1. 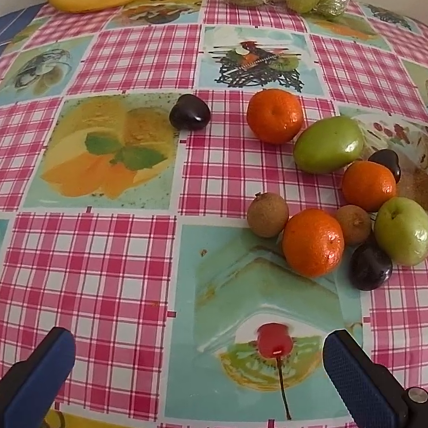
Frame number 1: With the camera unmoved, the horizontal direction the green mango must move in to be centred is left.
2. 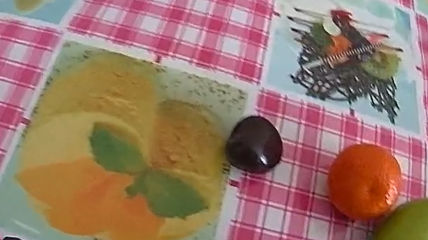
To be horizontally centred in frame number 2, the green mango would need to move left.
